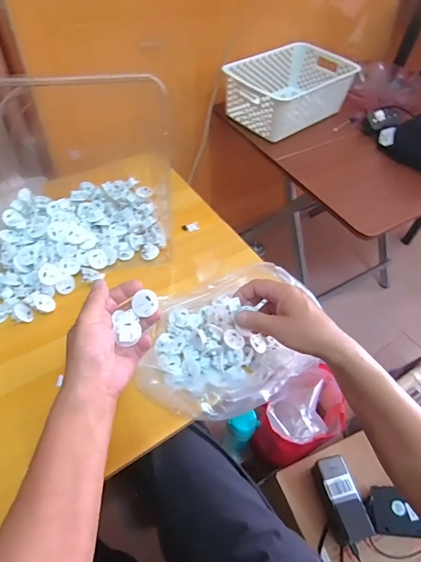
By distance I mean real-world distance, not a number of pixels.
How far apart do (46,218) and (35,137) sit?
1.233ft

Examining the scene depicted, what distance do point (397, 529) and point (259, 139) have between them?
2.725ft

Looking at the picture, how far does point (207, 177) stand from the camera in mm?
1110

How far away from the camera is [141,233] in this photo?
65.1 cm

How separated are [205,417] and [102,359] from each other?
0.169 meters

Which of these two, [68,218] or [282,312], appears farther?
[68,218]

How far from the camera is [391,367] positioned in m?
1.141

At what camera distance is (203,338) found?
52.4 cm

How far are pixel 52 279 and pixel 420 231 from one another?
4.513ft

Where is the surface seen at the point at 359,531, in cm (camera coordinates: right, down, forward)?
(25.0, 42.1, 60.7)

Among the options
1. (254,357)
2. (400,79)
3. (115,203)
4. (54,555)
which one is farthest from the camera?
(400,79)

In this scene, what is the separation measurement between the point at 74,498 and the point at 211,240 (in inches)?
18.78

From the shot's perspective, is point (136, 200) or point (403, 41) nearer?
point (136, 200)

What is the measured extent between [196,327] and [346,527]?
430mm

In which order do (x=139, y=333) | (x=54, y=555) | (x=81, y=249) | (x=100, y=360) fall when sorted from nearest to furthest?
(x=54, y=555), (x=100, y=360), (x=139, y=333), (x=81, y=249)

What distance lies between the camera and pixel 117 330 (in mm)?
409

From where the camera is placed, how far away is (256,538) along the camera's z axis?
1.467 ft

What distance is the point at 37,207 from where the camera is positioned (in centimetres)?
64.4

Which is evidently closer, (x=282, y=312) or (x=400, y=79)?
(x=282, y=312)

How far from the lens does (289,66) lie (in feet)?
3.188

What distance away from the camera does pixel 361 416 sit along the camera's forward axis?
0.409 meters

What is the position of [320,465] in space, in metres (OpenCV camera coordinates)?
(0.204, 0.341, 0.666)

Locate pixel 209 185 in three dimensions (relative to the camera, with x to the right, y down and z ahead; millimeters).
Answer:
(-4, -296, 1123)
